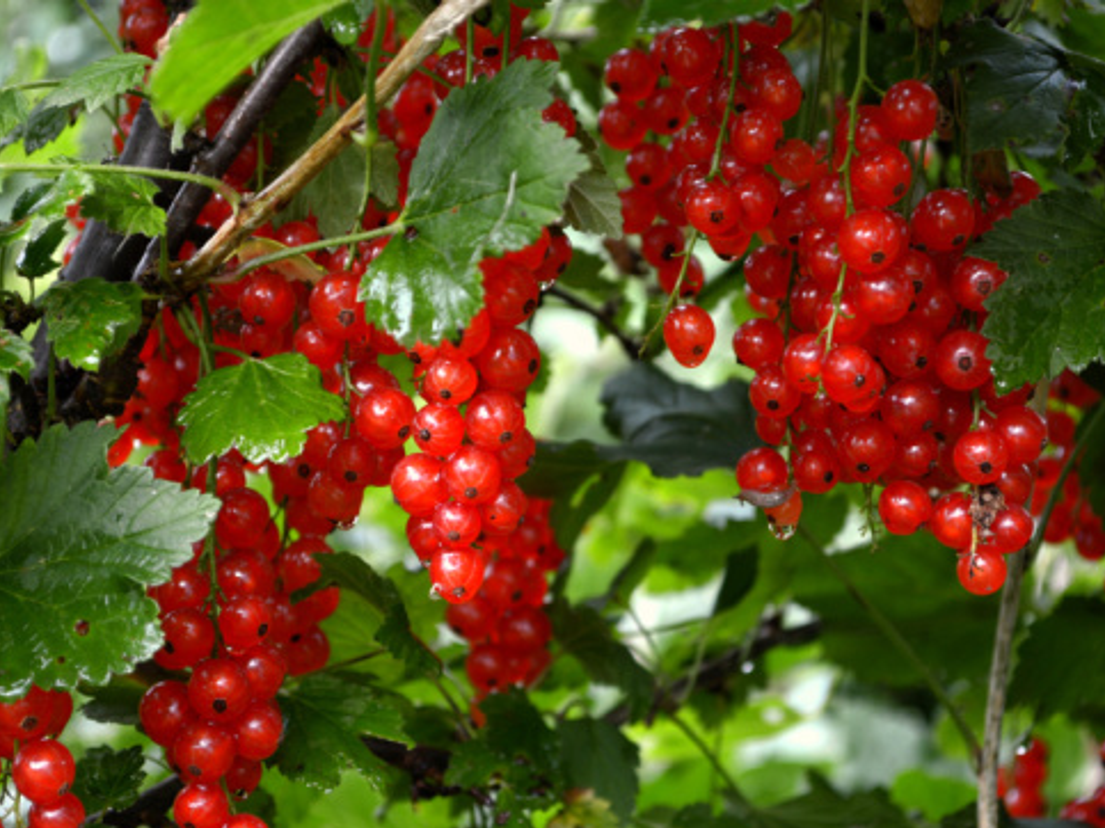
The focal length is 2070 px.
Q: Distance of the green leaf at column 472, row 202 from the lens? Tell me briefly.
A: Maybe 29.7 centimetres.
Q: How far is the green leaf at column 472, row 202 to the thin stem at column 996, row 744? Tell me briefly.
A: roughly 16.7 centimetres
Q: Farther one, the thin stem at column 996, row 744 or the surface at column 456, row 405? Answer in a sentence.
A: The more distant is the thin stem at column 996, row 744.
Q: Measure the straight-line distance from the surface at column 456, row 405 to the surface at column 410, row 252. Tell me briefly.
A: roughly 2.6 centimetres
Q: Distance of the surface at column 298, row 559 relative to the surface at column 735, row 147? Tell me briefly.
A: Looks like 10.0 centimetres.
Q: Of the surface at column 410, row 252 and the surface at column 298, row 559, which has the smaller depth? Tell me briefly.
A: Going with the surface at column 410, row 252.
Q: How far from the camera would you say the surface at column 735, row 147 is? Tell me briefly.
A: Roughly 32.2 centimetres.
